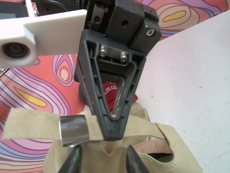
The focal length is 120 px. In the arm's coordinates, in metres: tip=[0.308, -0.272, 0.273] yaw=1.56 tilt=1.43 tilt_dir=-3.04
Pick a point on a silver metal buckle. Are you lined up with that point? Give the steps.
Silver metal buckle: at (74, 130)
Where the gripper would land, going straight down: (102, 151)
Gap right in the picture ≈ 0.002 m
Gap up in the picture ≈ 0.000 m
Picture right, in the arm's axes = (cos(yaw), sin(yaw)) = (cos(1.56), sin(1.56)) = (0.011, 1.000)
Picture up, in the arm's axes = (-sin(yaw), cos(yaw)) = (-1.000, 0.011)
Move = gap right × picture right + gap up × picture up = 0.002 × (0.011, 1.000) + 0.000 × (-1.000, 0.011) = (0.000, 0.002) m
Target = tip + move = (0.308, -0.272) + (0.000, 0.002) = (0.308, -0.270) m
Length of the move = √(0.000² + 0.002²) = 0.002 m
Lined up (within 0.02 m)? 0.002 < 0.02, so yes
